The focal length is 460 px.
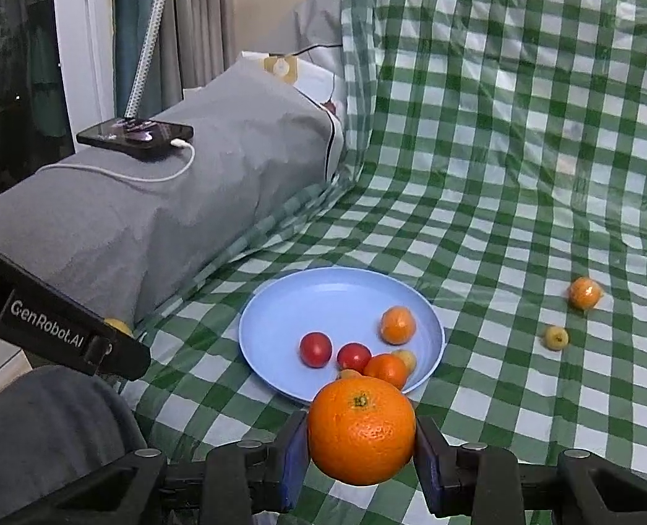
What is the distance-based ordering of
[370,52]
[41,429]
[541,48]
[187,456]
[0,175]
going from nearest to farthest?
[41,429]
[187,456]
[541,48]
[370,52]
[0,175]

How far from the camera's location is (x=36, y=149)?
129.9 centimetres

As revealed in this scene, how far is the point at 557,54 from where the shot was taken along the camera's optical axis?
0.62 metres

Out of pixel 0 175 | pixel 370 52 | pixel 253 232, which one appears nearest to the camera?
pixel 253 232

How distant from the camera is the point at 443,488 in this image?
0.283ft

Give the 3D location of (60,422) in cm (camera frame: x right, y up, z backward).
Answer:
(-20.2, -11.4, -29.3)

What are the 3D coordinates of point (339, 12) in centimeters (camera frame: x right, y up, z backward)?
(2.0, 44.6, -73.5)

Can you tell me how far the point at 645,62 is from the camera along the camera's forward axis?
1.790 feet

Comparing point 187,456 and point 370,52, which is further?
point 370,52

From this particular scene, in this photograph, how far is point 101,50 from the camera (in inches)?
39.42

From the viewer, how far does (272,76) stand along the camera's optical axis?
0.68 m

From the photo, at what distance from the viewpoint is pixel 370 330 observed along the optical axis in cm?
46.2

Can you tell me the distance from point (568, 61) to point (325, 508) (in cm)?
70.7

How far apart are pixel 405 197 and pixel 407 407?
0.62m

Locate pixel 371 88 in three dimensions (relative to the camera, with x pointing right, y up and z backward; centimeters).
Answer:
(7.3, 28.4, -71.1)

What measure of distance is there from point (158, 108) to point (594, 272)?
3.100 ft

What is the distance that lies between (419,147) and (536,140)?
0.20m

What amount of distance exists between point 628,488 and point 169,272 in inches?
18.70

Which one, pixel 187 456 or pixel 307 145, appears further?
pixel 307 145

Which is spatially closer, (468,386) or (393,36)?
(468,386)

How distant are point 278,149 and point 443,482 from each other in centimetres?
57.0

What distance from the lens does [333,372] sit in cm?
41.4

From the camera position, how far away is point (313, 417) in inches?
5.03
